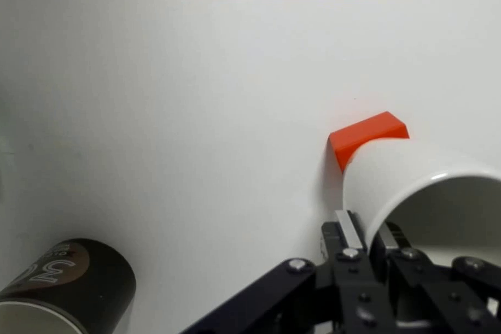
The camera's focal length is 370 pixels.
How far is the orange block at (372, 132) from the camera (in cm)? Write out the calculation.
Real size ≈ 4.8 cm
Opposite edges: (334, 153), (398, 120)
Size in pixels = √((398 − 334)² + (153 − 120)²) = 72 px
Depth = focal length × real size / size in pixels = 370 × 4.8 / 72 = 24.7 cm
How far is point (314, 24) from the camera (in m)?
0.270
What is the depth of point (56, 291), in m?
0.273
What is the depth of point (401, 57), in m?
0.277
